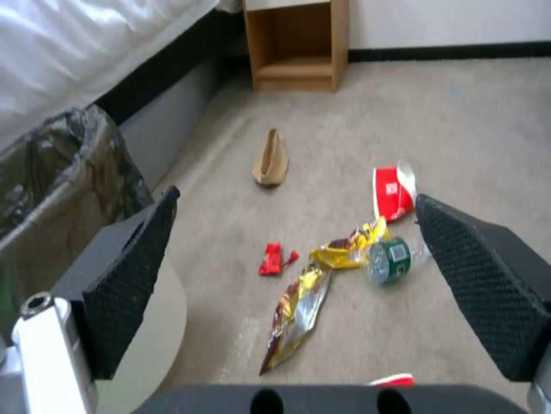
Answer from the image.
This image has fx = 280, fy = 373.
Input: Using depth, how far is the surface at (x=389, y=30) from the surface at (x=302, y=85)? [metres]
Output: About 0.453 metres
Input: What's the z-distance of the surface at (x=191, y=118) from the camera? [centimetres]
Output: About 113.0 centimetres
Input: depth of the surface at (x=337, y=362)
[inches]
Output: About 18.4 inches
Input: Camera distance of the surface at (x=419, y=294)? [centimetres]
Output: About 52.7 centimetres
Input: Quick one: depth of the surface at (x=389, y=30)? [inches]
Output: About 50.2 inches
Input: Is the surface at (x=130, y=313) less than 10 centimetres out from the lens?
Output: Yes
